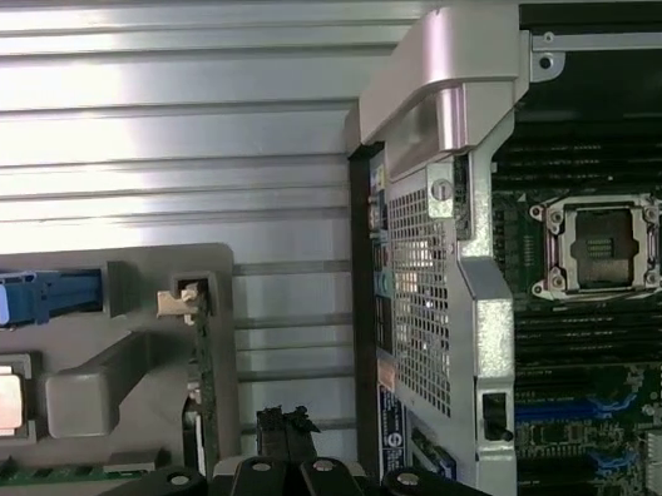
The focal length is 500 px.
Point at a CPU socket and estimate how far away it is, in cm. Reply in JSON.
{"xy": [601, 238], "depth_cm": 35.0}
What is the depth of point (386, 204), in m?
0.315
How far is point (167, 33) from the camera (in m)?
0.358
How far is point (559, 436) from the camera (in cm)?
35.7
